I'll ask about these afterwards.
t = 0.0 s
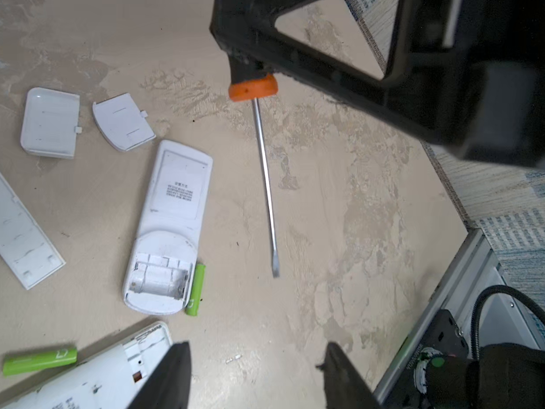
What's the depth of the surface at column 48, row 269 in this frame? 22.1 cm
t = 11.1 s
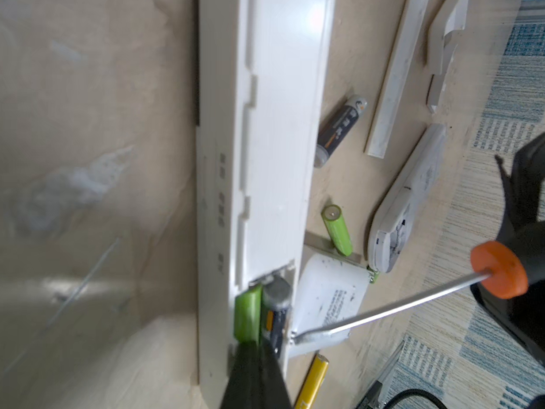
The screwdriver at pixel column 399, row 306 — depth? 13.7 cm
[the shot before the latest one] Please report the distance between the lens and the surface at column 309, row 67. 9.0 cm
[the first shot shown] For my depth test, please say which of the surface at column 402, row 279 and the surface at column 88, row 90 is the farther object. the surface at column 402, row 279
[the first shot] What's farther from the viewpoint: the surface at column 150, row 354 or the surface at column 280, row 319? the surface at column 280, row 319
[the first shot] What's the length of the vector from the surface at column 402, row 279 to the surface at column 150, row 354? 34.9 cm
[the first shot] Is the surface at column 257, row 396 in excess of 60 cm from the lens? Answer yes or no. no
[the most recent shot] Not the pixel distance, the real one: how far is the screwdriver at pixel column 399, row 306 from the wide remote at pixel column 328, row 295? 3.5 cm
